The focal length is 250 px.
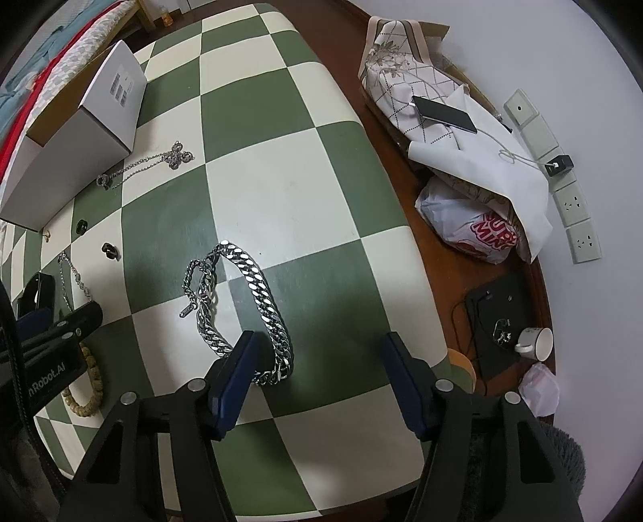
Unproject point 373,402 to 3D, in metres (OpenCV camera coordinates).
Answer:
(0.030, 0.072, 0.122)

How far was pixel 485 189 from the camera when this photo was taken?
382mm

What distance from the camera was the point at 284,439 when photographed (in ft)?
0.390

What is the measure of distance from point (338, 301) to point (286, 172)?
8.1 cm

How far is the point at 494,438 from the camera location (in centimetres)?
4.8

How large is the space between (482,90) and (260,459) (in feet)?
2.832

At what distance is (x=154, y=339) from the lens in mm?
126

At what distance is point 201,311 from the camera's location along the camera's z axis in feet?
0.421

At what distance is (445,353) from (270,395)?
10.3cm

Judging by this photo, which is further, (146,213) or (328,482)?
(146,213)

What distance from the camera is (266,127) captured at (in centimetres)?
14.4

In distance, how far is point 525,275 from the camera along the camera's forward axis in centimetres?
55.9

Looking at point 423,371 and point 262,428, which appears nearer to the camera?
point 423,371

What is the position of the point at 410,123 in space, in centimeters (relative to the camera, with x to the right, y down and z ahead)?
(20.3, -33.6, 45.6)

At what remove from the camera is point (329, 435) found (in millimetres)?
119

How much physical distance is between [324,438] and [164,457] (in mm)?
121

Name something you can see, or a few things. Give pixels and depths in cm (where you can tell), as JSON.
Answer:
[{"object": "white box", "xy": [80, 133]}, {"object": "checkered table", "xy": [261, 181], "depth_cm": 13.9}, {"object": "heavy steel chain", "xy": [241, 313]}]

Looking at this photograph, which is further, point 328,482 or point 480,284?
point 480,284
